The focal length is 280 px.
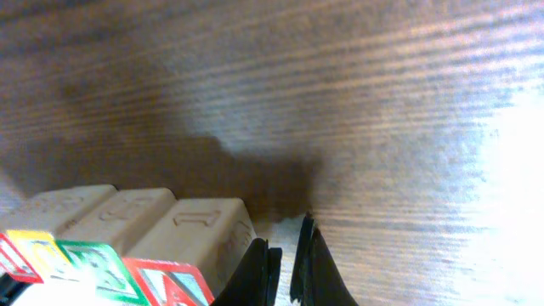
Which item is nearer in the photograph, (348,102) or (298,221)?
(348,102)

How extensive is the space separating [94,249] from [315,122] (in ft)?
0.273

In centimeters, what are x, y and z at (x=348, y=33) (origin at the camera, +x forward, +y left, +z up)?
(6.3, -1.8, 2.7)

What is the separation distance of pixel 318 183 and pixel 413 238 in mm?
33

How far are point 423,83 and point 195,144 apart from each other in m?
0.069

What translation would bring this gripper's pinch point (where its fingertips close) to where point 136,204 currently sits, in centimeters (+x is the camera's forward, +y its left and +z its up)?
(1.0, 5.1, 1.5)

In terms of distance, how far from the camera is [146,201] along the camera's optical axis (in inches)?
4.15

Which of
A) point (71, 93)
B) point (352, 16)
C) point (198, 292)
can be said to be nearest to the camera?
point (352, 16)

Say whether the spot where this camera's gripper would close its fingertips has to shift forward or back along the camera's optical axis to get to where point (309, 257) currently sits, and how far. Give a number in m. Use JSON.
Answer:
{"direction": "back", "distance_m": 0.022}

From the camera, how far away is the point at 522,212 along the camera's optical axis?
0.069 m

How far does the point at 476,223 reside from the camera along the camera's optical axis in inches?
2.94

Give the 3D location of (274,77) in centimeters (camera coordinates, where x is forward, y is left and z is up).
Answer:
(7.4, -0.1, 2.0)

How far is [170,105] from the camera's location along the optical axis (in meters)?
0.090

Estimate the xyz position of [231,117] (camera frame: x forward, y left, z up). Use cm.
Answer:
(8.5, 1.2, 1.0)

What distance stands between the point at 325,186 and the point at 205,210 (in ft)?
0.141

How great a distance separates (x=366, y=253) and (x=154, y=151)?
84mm

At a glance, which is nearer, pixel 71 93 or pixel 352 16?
pixel 352 16

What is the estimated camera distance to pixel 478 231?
7.6 cm

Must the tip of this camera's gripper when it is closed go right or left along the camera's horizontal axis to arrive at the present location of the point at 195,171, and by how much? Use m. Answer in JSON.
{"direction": "left", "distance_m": 0.027}

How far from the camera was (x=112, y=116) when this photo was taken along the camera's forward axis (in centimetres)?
10.1

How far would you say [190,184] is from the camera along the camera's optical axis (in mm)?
104

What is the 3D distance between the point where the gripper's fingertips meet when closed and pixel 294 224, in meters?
0.013

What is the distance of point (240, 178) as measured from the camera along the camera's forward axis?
0.095 metres

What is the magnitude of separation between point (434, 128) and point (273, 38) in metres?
0.046

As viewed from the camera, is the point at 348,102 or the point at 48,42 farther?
the point at 48,42

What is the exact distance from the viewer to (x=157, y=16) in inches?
3.03

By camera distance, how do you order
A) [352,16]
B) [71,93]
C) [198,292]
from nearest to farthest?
[352,16]
[198,292]
[71,93]
